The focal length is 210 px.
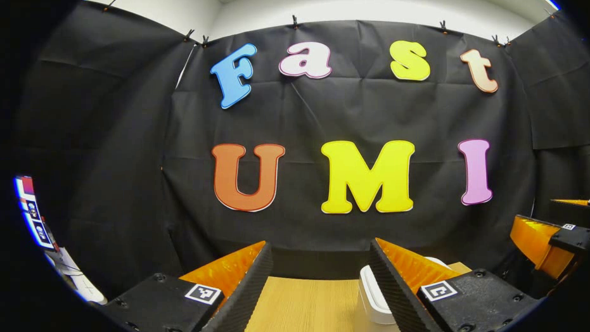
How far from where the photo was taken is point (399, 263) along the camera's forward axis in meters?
0.10

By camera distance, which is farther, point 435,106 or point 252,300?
point 435,106

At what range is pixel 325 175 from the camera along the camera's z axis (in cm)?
68.8

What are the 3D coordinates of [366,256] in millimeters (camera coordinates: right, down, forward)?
(253, 386, 652)

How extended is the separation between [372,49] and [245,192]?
84.7 cm

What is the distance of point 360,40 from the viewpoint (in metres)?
0.69

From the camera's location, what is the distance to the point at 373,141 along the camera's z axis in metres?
0.66

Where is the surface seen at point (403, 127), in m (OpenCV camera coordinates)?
(0.387, -0.155, 0.643)

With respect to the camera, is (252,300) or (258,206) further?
(258,206)

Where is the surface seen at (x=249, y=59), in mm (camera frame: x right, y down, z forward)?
(-216, -523, 762)

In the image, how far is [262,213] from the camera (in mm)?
715

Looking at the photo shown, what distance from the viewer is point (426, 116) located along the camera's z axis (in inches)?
24.58

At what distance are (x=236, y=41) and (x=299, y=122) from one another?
58.0 centimetres

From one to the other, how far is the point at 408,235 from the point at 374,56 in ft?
2.67

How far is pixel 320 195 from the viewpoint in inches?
27.03

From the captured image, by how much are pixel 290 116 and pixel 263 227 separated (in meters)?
0.47

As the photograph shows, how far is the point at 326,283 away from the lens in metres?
0.67

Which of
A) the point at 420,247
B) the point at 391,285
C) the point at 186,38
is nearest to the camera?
the point at 391,285

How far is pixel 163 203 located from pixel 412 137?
1.02 meters

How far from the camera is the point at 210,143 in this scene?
77.5 cm

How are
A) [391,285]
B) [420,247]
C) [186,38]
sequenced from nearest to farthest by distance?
[391,285], [420,247], [186,38]

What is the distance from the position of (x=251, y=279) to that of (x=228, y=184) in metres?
0.68

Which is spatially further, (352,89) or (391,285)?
(352,89)
